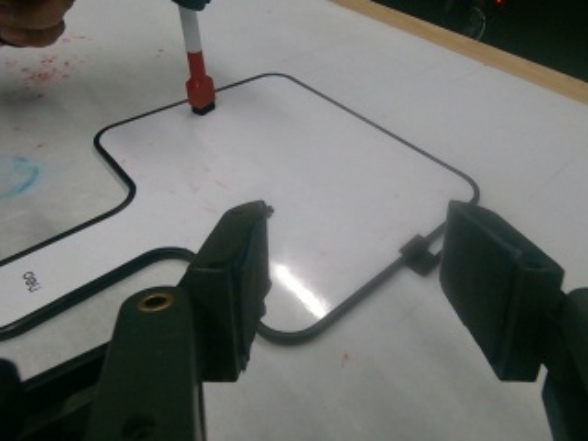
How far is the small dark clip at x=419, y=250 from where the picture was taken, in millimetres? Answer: 196mm
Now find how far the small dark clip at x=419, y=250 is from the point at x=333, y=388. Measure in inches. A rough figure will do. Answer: 3in
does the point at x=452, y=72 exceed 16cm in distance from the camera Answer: yes
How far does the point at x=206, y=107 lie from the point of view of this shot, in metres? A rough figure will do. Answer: 0.28m
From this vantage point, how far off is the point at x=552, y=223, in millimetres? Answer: 215mm
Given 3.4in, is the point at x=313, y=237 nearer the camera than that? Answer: no
